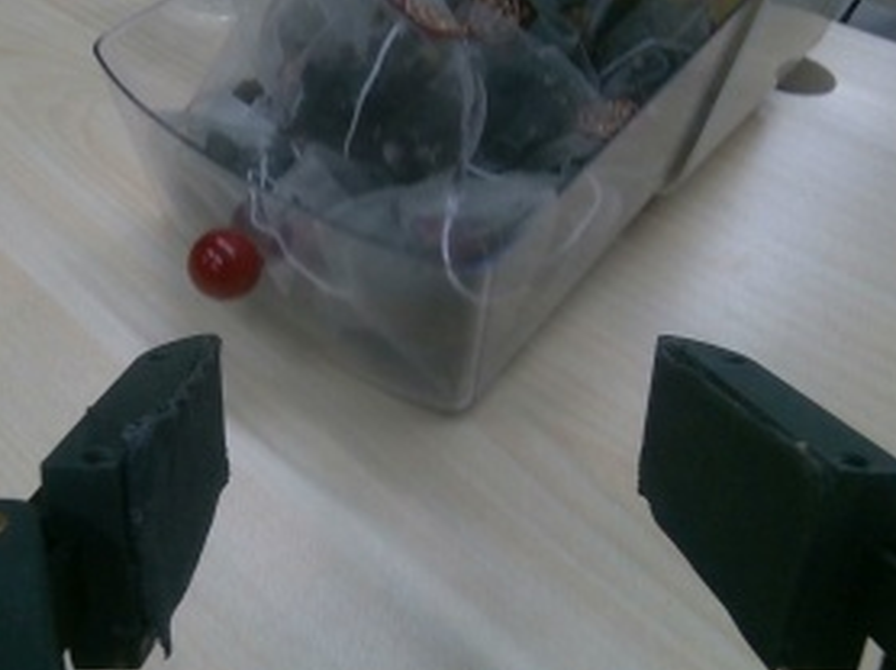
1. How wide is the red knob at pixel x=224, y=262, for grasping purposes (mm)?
17 millimetres
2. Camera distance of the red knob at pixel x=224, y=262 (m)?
0.16 metres
